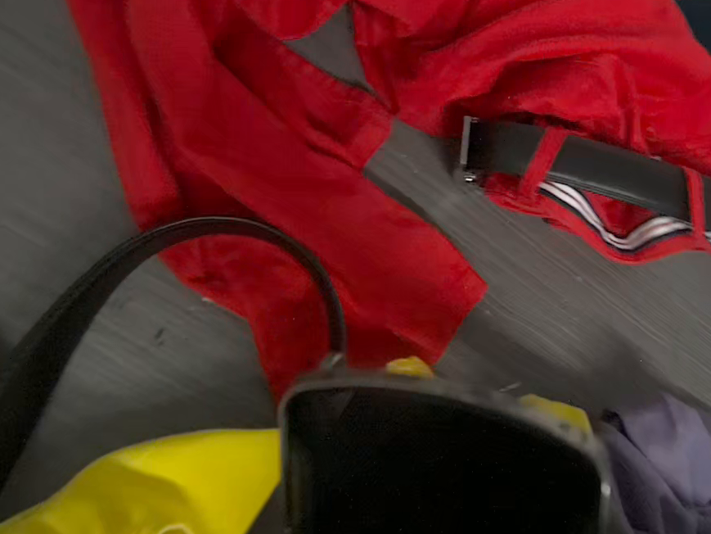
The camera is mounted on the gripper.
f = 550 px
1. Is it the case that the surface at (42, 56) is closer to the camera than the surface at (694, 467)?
yep
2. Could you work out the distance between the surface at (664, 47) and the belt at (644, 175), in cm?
11.3 cm
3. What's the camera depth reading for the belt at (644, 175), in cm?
35.5 cm
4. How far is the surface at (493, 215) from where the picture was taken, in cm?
46.2 cm
